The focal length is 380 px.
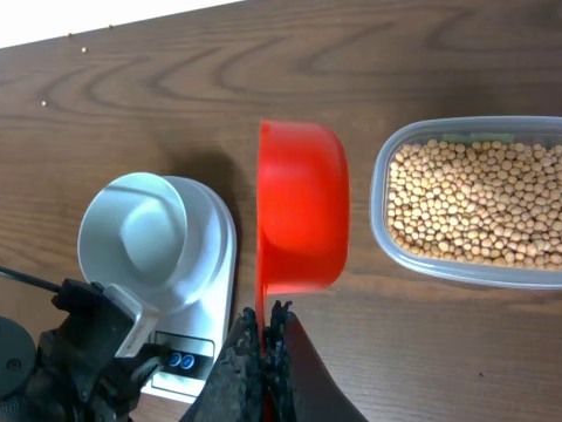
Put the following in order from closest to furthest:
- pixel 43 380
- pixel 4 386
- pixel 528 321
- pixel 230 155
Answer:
pixel 4 386 → pixel 43 380 → pixel 528 321 → pixel 230 155

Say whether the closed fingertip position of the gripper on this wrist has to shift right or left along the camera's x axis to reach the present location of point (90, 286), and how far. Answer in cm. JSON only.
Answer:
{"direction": "left", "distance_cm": 13.4}

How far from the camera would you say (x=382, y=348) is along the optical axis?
1.105ft

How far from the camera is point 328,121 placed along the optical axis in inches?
15.78

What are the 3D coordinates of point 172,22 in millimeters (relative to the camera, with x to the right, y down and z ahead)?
(-146, -252, 497)

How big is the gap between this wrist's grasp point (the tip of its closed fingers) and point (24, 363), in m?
0.172

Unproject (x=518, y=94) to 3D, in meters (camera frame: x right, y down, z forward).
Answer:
(0.214, -0.106, 0.357)

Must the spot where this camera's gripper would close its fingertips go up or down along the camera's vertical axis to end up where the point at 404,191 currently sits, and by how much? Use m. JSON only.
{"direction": "up", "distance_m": 0.049}

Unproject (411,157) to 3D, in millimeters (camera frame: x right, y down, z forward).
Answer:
(102, -42, 307)

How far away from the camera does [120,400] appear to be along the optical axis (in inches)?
10.61

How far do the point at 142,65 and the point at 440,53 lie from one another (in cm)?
36.4

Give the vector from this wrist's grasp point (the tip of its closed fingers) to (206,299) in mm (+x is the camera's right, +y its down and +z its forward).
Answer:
(-66, 52, 273)

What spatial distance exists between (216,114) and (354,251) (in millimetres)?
224

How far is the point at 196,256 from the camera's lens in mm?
353

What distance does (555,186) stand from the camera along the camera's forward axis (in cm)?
28.5

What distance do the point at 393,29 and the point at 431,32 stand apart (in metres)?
0.037

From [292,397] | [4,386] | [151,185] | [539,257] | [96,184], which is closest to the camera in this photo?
[292,397]

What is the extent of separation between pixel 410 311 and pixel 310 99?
0.235 metres

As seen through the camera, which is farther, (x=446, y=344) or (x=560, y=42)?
(x=560, y=42)

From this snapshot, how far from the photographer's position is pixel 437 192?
0.302m

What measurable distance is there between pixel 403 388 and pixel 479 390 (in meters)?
0.057

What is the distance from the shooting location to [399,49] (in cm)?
39.8

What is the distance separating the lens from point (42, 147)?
1.682 ft

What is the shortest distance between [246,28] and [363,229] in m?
0.284

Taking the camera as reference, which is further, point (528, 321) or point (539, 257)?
point (528, 321)

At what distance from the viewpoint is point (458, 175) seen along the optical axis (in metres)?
0.301

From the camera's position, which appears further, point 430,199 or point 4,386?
point 430,199
